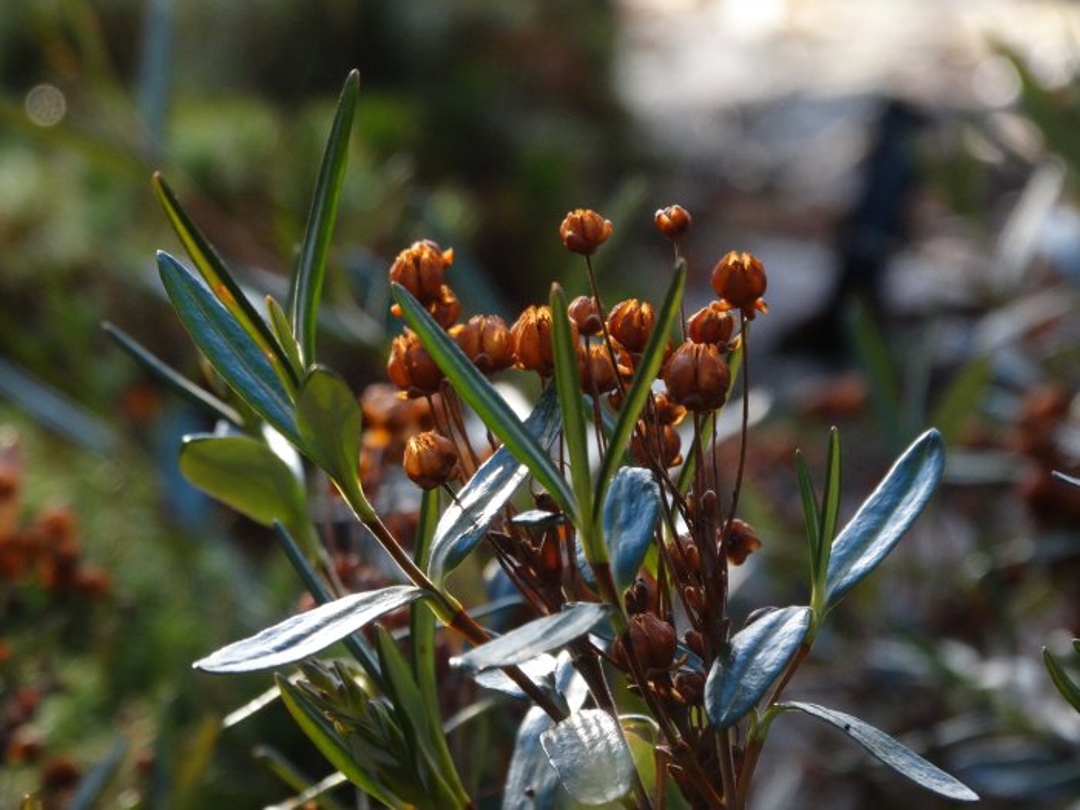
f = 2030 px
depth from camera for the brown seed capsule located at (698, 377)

16.5 cm

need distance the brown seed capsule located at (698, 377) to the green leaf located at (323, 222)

3.8 cm

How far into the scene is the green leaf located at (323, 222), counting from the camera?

17.9 cm

